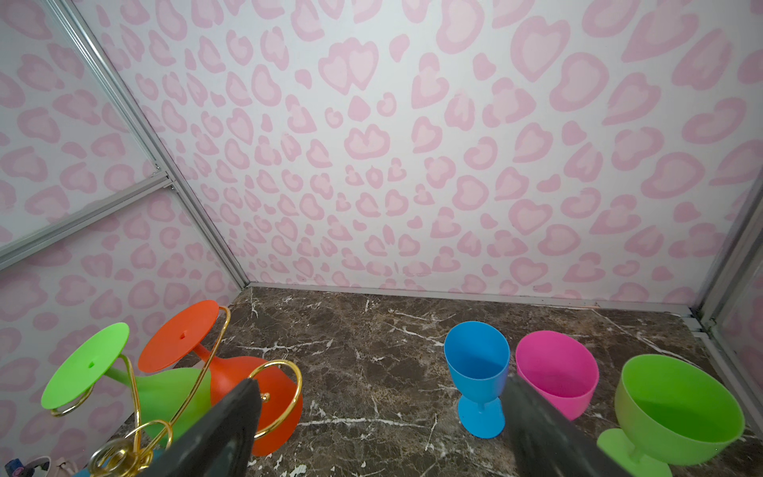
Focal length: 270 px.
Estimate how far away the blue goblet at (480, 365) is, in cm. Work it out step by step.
Actual size ≈ 18.4 cm
Edge pixels: (470, 321), (496, 436)
Size in the image = √((496 - 470)² + (436 - 321)²) = 118 px
Depth = focal length · actual size / size in the image = 270 · 18.4 / 118 = 42.1 cm
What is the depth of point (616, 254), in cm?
50.5
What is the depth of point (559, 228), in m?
0.513
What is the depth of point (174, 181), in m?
0.753
